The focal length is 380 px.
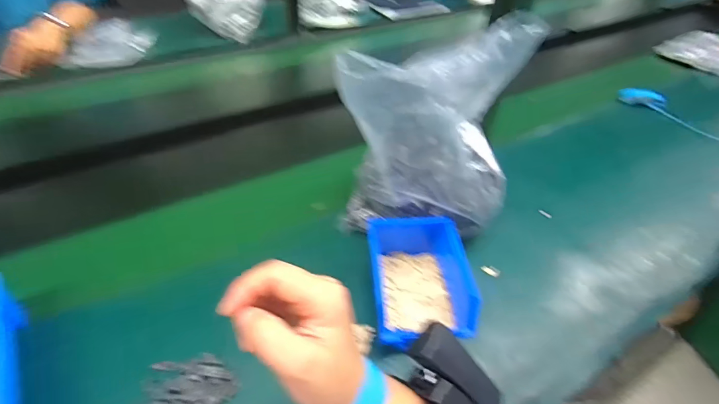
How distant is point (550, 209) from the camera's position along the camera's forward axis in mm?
633

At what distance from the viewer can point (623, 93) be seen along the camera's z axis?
2.814 feet

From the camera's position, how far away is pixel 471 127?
0.502 metres

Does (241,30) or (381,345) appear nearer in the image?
(381,345)

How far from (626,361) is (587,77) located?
0.938 m

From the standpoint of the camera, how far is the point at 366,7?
1.254 m

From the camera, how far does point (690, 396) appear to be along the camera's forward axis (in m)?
1.048

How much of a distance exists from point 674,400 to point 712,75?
885 mm

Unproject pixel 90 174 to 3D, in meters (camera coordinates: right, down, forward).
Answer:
(-0.593, -0.061, 0.834)

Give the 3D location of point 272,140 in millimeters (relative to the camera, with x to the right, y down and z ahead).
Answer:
(-216, -153, 937)

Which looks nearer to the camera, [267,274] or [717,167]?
[267,274]

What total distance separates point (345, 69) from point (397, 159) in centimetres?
19.2

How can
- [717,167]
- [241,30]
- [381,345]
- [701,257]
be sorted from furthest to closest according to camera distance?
[241,30], [717,167], [701,257], [381,345]

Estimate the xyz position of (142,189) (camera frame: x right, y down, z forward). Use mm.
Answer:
(-515, -29, 896)

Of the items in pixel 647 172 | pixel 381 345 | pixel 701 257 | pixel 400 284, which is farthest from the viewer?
pixel 647 172

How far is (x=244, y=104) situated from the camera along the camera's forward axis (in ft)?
3.967

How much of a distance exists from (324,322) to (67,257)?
529 mm

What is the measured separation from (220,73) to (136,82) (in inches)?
8.93

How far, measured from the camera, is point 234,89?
3.882 feet

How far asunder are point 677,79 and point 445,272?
3.559ft

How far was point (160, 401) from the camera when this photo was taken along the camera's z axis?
0.371m

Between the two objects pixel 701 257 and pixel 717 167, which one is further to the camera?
pixel 717 167

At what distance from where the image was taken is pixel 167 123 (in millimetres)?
1161
